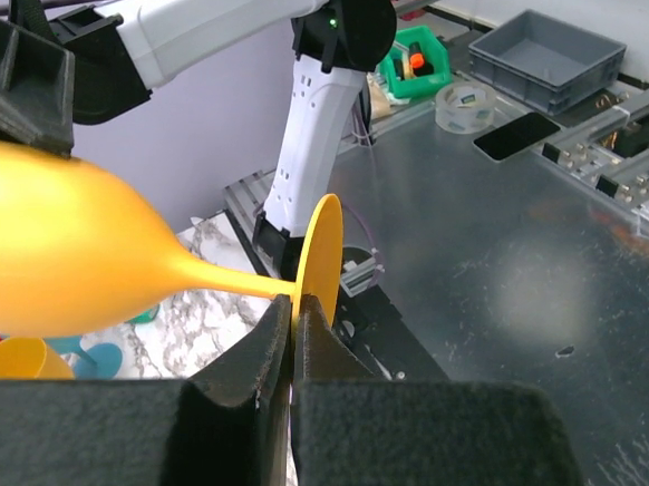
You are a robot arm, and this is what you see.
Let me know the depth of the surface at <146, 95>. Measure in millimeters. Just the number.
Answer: 326
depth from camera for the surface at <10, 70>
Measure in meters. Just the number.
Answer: 0.184
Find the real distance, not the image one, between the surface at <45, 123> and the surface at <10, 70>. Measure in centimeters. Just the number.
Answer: 4.1
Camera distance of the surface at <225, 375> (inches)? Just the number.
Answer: 3.2
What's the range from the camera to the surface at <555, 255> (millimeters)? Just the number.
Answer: 619
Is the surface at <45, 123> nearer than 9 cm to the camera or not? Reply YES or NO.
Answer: NO.
